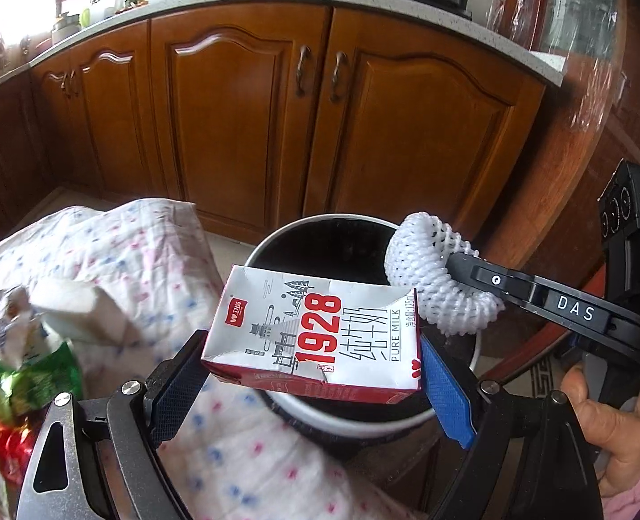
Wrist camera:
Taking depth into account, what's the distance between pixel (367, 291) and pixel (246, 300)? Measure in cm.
~5.2 centimeters

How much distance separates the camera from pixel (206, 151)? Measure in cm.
~62.3 centimeters

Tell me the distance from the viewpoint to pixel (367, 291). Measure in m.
~0.119 meters

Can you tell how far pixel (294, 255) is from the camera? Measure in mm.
~251 millimeters

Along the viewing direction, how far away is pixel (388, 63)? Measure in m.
~0.399 meters

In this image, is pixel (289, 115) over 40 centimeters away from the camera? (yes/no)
yes

